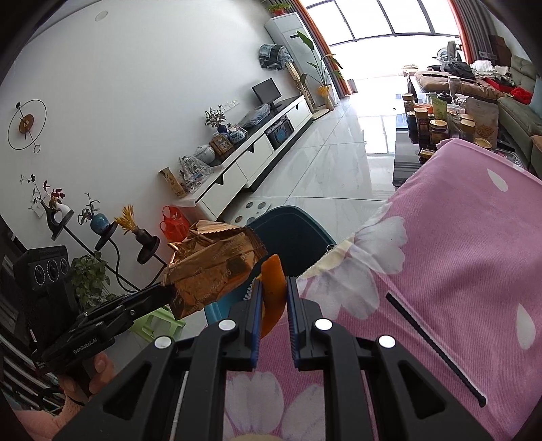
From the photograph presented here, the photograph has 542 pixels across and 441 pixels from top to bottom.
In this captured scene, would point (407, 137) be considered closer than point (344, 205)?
Yes

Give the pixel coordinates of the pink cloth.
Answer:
[457,254]

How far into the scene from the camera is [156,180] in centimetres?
142.1

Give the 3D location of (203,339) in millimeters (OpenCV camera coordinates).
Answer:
(-25, 37, 64)

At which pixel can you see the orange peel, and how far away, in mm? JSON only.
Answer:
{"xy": [273, 288], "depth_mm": 109}

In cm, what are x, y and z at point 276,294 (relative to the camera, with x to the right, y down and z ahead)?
(0.2, 3.3, 11.0)

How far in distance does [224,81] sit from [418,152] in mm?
1965

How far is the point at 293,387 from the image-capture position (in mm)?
117

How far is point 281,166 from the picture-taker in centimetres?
189.4

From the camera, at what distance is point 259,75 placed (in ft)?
6.65

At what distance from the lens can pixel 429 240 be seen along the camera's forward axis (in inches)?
5.29

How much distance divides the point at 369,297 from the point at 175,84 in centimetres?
204.8

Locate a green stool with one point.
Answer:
(156, 322)

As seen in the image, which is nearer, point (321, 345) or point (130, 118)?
point (321, 345)

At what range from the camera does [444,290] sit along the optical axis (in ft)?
0.35

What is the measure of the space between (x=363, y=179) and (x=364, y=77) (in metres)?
3.33

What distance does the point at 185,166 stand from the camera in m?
1.48

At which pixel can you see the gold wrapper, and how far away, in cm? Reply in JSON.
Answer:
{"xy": [210, 268], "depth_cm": 16.5}

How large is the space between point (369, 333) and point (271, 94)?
2.64 metres

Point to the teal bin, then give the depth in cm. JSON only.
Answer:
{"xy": [295, 237], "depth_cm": 34.0}

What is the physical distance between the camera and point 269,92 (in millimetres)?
2066

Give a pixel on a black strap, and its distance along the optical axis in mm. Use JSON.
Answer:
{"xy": [434, 346], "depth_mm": 88}

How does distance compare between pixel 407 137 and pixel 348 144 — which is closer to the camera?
pixel 407 137
